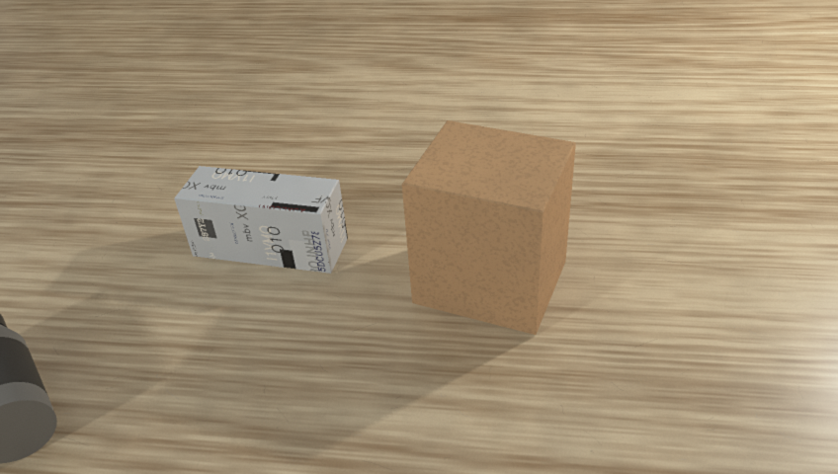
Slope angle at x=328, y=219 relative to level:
90 deg
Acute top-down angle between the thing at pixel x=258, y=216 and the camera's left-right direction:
14 deg
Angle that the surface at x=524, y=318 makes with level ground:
90 deg
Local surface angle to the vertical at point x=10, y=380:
64 deg
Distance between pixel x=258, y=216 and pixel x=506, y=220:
17.0 cm
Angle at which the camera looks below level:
40 deg
